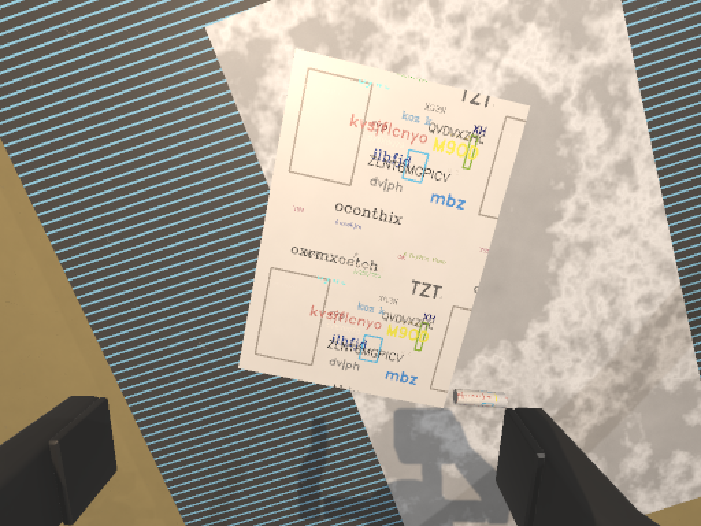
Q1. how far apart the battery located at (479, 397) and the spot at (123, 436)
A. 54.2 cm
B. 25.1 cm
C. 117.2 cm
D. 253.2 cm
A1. C

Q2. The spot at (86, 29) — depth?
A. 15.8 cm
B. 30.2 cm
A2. B

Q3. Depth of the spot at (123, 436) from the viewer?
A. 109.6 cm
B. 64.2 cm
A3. A

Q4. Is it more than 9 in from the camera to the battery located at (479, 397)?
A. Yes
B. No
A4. A

